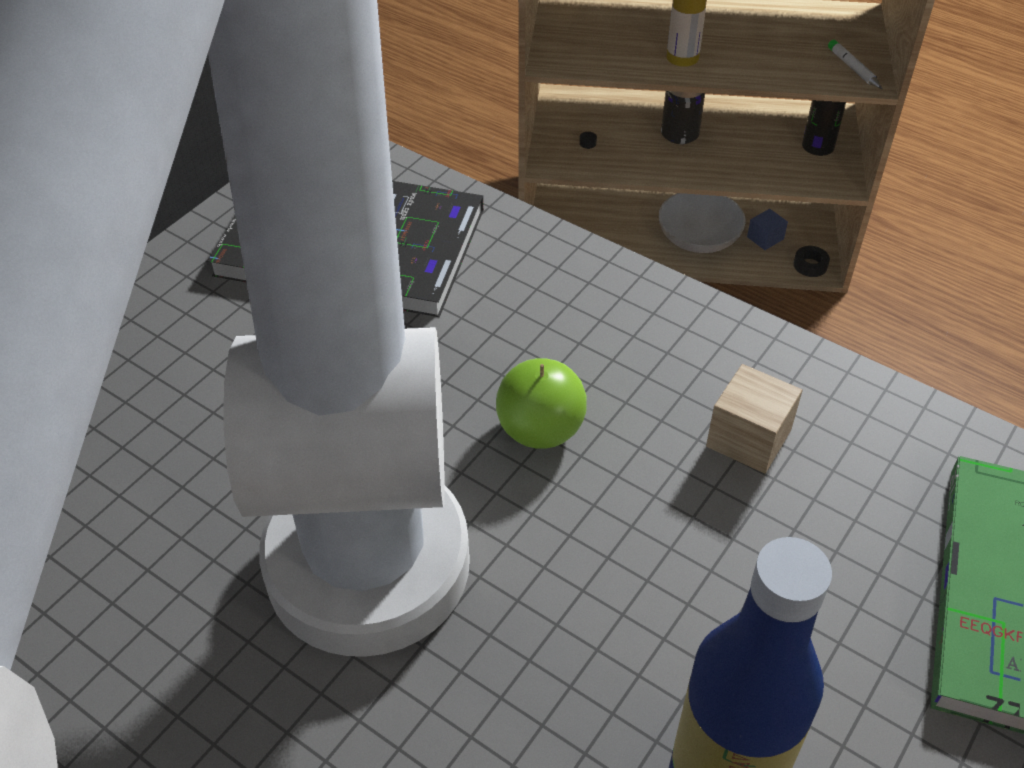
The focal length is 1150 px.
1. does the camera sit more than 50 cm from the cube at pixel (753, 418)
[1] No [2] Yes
[2] Yes
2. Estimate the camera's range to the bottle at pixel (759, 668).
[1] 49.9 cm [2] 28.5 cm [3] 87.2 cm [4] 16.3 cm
[1] 49.9 cm
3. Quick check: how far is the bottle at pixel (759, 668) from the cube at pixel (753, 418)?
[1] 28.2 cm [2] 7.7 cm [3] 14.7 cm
[1] 28.2 cm
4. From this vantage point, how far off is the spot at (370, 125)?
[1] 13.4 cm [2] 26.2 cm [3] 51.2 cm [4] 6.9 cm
[3] 51.2 cm
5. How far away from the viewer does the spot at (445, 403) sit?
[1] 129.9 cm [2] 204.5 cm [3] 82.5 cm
[3] 82.5 cm
